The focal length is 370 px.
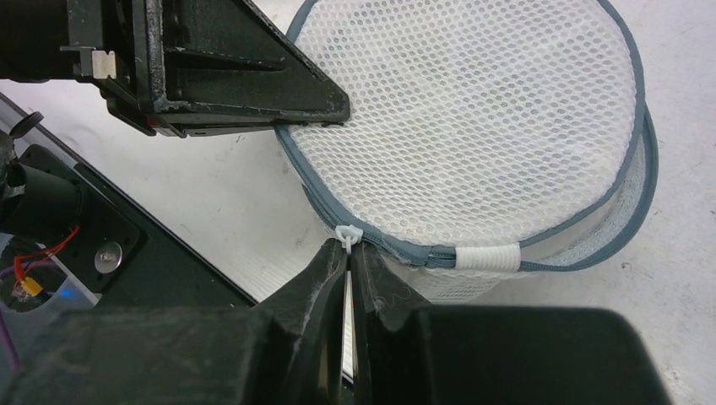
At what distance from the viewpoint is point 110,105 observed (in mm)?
137

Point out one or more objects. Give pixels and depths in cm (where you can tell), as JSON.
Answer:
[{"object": "black base plate", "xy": [101, 236], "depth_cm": 35.1}, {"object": "white band", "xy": [488, 257]}]

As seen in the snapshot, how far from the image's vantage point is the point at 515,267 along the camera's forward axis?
14.1 centimetres

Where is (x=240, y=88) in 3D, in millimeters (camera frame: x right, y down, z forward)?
(-49, -49, 156)

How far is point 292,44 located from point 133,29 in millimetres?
61

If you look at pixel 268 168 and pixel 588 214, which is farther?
pixel 268 168

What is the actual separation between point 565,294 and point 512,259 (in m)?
0.153

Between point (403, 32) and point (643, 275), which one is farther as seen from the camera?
point (643, 275)

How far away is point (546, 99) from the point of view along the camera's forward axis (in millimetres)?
161

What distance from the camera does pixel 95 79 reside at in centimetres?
11.8

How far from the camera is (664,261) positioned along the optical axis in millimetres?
250

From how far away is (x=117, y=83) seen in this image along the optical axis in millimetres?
123

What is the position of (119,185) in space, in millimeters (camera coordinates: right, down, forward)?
(-244, -17, 375)

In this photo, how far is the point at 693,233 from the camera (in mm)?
251

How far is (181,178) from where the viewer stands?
36.0 centimetres

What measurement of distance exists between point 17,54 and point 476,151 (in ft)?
0.625

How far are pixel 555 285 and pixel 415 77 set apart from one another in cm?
18.6

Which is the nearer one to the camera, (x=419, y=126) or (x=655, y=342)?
(x=419, y=126)
